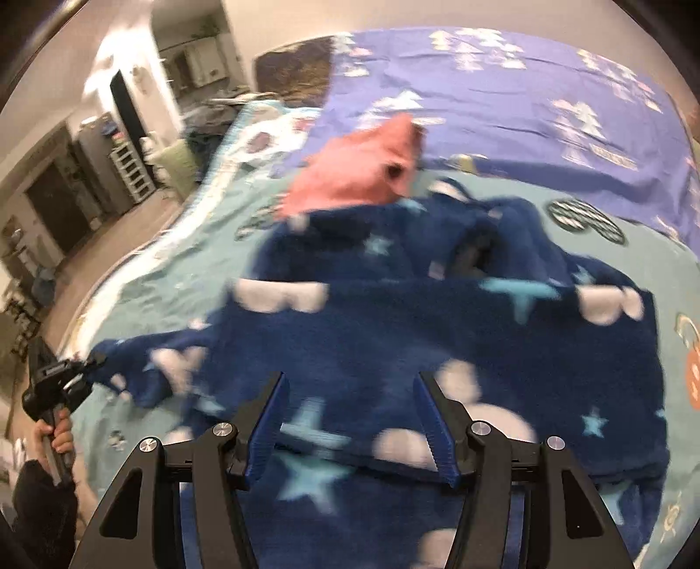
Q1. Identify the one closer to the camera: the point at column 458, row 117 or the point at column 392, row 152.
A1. The point at column 392, row 152 is nearer the lens.

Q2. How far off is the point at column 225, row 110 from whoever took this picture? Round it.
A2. Estimated at 77 cm.

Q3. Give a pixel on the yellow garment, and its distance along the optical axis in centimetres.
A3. I don't see the yellow garment anywhere in the frame.

